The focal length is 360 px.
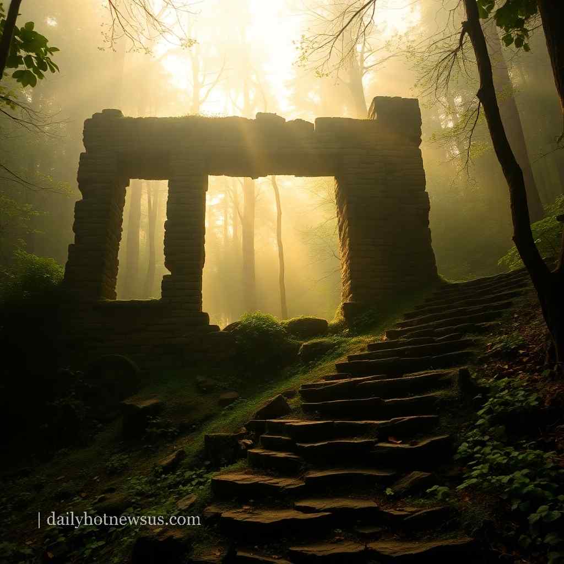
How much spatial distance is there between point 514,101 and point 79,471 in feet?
60.2

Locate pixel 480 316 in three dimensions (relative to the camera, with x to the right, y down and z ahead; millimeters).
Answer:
(2963, 515, 5367)

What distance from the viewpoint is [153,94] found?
24641 millimetres

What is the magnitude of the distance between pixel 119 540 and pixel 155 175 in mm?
8069

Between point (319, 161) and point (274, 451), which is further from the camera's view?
point (319, 161)

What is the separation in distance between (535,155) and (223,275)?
2483cm

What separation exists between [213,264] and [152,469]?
32495 millimetres

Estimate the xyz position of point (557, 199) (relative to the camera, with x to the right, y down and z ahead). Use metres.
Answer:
(6.59, -1.98, 8.57)

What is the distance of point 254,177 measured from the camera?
364 inches

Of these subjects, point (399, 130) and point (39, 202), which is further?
point (39, 202)

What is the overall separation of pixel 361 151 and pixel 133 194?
62.7 ft

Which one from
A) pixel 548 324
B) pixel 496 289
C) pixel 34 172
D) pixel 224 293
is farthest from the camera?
pixel 224 293

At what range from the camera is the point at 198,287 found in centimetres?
781

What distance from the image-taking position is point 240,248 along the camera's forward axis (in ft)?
108

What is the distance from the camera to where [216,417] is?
5.57 metres

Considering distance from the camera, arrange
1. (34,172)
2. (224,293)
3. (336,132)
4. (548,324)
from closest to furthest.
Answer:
1. (548,324)
2. (336,132)
3. (34,172)
4. (224,293)

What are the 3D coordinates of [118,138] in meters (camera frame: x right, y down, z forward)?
(-3.80, -3.34, 8.34)

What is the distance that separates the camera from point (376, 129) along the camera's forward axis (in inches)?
350

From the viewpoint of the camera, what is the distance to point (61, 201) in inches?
859

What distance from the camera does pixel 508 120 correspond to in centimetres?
1427

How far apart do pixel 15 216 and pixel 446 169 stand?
82.0 feet

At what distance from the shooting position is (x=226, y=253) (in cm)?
3397

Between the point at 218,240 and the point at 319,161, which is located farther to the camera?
the point at 218,240
